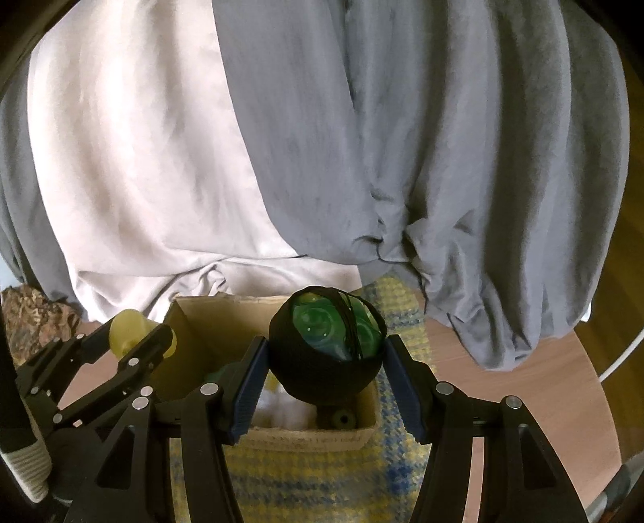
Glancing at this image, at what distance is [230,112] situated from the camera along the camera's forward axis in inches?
11.59

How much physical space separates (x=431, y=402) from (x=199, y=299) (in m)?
0.283

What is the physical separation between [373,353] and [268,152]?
31.4 cm

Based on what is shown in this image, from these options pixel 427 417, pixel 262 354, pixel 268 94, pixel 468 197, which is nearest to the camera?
pixel 427 417

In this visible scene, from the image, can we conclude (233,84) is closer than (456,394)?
No

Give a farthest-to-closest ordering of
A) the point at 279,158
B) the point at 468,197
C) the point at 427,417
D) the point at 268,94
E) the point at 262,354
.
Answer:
the point at 279,158 > the point at 468,197 > the point at 268,94 > the point at 262,354 > the point at 427,417

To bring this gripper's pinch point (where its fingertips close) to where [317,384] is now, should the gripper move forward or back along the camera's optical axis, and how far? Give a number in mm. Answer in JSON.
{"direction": "back", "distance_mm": 28}

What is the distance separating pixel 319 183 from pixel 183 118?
0.731 feet

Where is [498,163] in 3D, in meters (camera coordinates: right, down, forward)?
(0.287, -0.187, 0.303)

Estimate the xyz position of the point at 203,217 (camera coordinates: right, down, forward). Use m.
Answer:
(-0.187, -0.091, 0.344)

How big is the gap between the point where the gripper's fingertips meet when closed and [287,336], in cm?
3.1

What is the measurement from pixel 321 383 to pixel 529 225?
324 millimetres

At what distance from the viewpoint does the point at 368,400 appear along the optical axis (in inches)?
8.10

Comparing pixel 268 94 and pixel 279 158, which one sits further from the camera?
pixel 279 158

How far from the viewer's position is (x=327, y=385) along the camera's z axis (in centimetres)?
10.1

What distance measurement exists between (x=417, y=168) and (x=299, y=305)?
0.345 meters

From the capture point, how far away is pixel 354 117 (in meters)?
0.246

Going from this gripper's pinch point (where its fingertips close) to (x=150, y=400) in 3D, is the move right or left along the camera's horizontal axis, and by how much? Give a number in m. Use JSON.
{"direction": "left", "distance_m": 0.061}

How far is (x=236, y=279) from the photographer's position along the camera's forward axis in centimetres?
46.6

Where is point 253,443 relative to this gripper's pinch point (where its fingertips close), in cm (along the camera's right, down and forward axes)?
(-7.9, 14.6, 9.0)

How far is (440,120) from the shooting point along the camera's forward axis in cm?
21.9

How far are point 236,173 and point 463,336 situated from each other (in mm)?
480

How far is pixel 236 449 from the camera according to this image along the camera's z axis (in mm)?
265

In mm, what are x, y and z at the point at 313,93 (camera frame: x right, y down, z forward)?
(-12, -206, 223)

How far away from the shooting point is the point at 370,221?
358 mm

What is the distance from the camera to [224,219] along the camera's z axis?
0.375 metres

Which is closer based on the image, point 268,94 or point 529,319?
point 268,94
